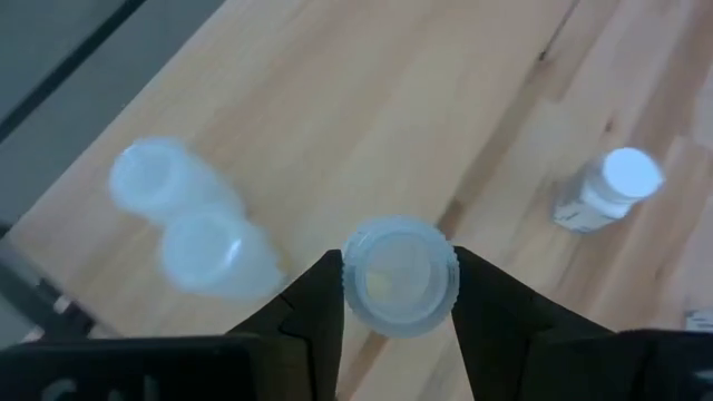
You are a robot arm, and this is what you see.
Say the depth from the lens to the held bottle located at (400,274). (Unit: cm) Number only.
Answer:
9.8
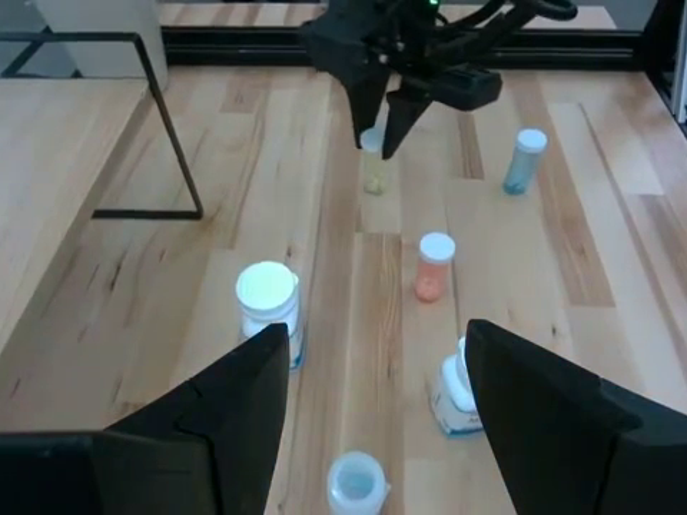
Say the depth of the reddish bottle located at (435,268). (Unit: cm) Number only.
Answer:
35.4
